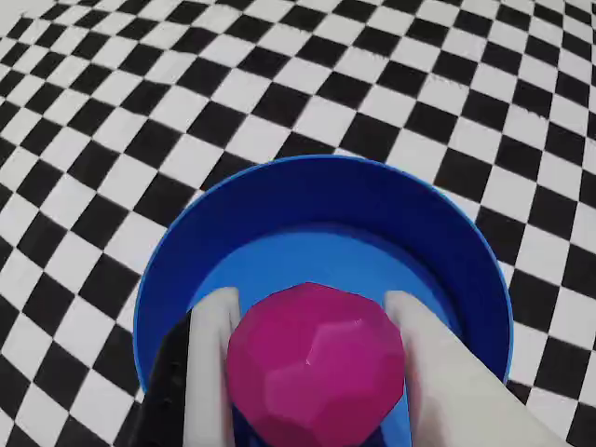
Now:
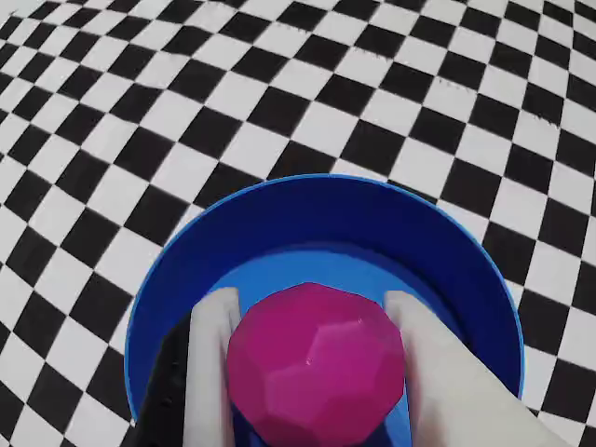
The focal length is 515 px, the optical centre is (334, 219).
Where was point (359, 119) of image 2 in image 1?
[357, 112]
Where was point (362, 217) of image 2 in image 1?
[359, 197]
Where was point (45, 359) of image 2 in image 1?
[53, 338]
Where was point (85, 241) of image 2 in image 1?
[95, 225]
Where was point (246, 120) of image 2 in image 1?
[250, 113]
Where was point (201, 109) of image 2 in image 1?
[208, 103]
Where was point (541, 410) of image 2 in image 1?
[533, 385]
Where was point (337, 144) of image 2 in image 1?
[336, 135]
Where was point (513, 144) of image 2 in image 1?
[503, 136]
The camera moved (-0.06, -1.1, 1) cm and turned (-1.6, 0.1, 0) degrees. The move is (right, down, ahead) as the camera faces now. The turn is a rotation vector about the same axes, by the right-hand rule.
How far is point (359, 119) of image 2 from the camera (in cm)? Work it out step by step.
Match in image 1: (357, 112)
Lens distortion: small
Without the rotation = (357, 112) rotated by (1.6, -0.1, 0) degrees = (356, 97)
Parallax in y = 97 − 119 = -22 px
Pixels from centre = 97 − 219 = -122 px
Depth = (focal length × move down − pixels from centre × move ahead) / parallax = (515 × (-1.1) − (-122) × 1) / (-22) = (-566.5 − (-122)) / (-22) = -444.5 / (-22) = 20.2 cm
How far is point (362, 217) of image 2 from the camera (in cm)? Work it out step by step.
Match in image 1: (359, 197)
Lens distortion: small
Without the rotation = (359, 197) rotated by (1.6, -0.1, 0) degrees = (358, 183)
Parallax in y = 183 − 217 = -34 px
Pixels from centre = 183 − 219 = -36 px
Depth = (focal length × move down − pixels from centre × move ahead) / parallax = (515 × (-1.1) − (-36) × 1) / (-34) = (-566.5 − (-36)) / (-34) = -530.5 / (-34) = 15.6 cm
